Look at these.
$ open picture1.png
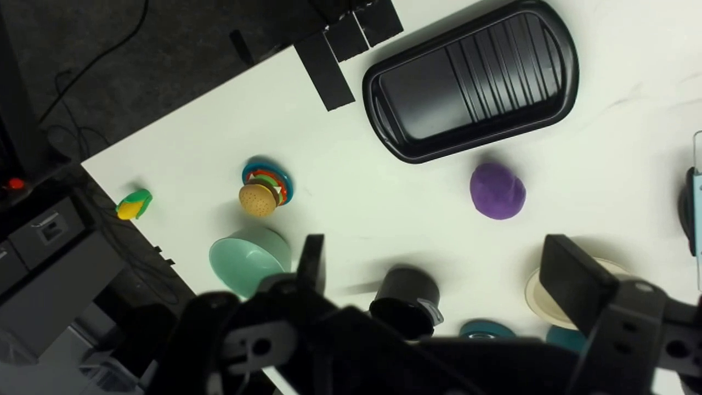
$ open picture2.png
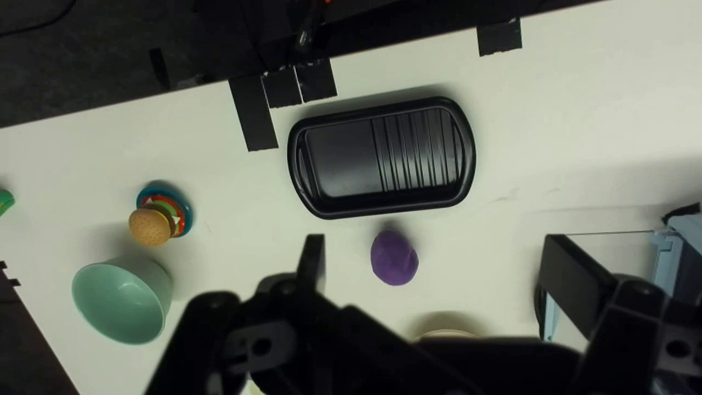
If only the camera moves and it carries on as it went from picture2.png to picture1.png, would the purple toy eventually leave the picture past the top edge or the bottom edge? The top edge
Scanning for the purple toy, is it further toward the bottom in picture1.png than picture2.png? No
